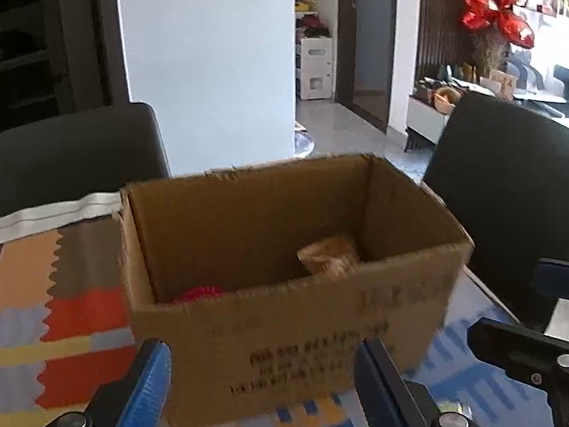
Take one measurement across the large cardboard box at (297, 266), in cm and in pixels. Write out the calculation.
Actual size ≈ 20.0 cm
Edge pixels: (280, 163), (319, 396)
Size in the image = √((319 - 280)² + (396 - 163)²) = 236 px
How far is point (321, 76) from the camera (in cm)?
342.8
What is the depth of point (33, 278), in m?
0.457
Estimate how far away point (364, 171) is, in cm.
36.2
